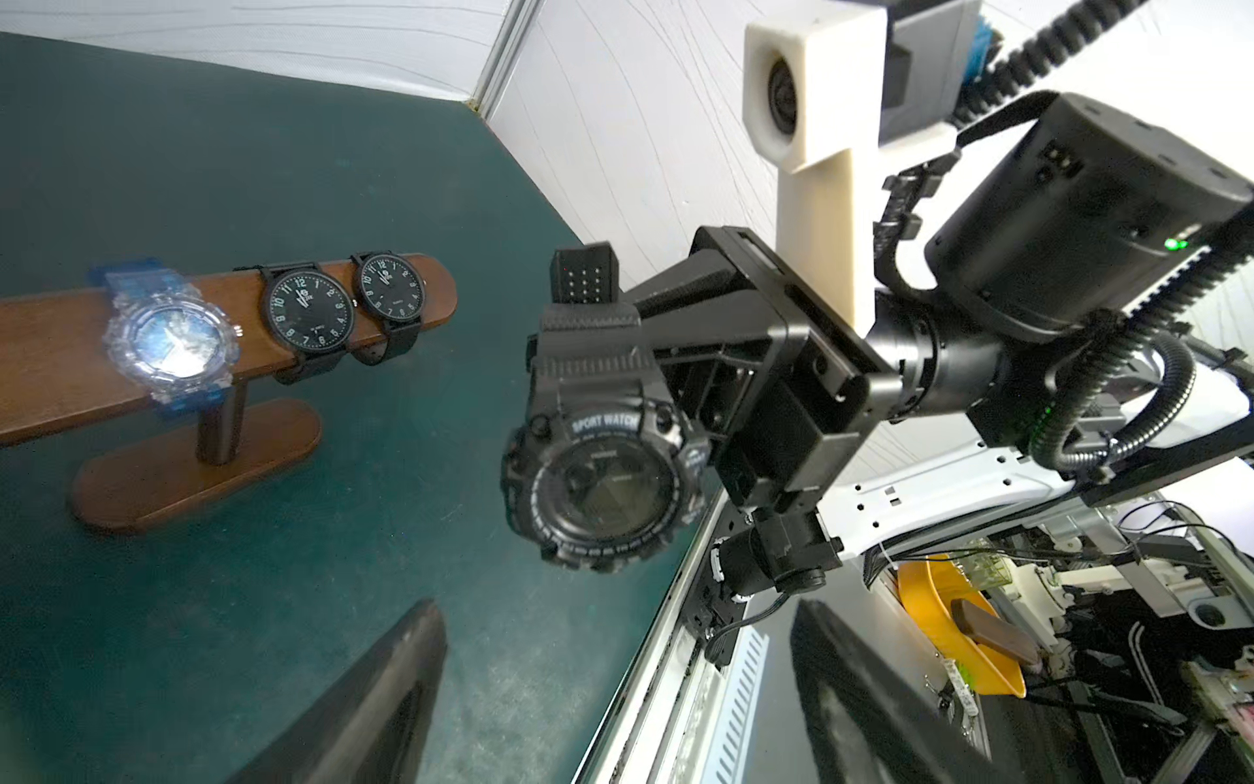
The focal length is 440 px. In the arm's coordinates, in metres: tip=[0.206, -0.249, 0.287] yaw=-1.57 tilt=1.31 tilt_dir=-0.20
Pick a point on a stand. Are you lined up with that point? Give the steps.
Stand: at (189, 461)
Spot straight below the gripper: (339, 758)
Error right in the image ≈ -0.141 m
Error up in the image ≈ 0.124 m
Image right, in the arm's axes = (cos(yaw), sin(yaw)) = (cos(-1.57), sin(-1.57)) = (0.001, -1.000)
Image up, in the arm's axes = (-sin(yaw), cos(yaw)) = (1.000, 0.001)
Move = error right · image right + error up · image up = -0.141 · (0.001, -1.000) + 0.124 · (1.000, 0.001) = (0.124, 0.141) m
New position = tip + move = (0.206, -0.249) + (0.124, 0.141) = (0.330, -0.108) m
Distance to move = √(0.124² + 0.141²) = 0.188 m
Lined up (within 0.02 m)? 0.188 ≥ 0.02, so no
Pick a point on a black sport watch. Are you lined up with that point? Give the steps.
Black sport watch: at (607, 455)
Spot straight below the gripper: (339, 758)
Error right in the image ≈ -0.013 m, after correcting for the viewing angle (in raw pixels, the point is right of the landing spot)
Error up in the image ≈ 0.029 m
Image right, in the arm's axes = (cos(yaw), sin(yaw)) = (cos(-1.57), sin(-1.57)) = (0.001, -1.000)
Image up, in the arm's axes = (-sin(yaw), cos(yaw)) = (1.000, 0.001)
Move = error right · image right + error up · image up = -0.013 · (0.001, -1.000) + 0.029 · (1.000, 0.001) = (0.029, 0.013) m
New position = tip + move = (0.206, -0.249) + (0.029, 0.013) = (0.235, -0.236) m
Distance to move = √(0.029² + 0.013²) = 0.032 m
Lined up (within 0.02 m)? 0.032 ≥ 0.02, so no
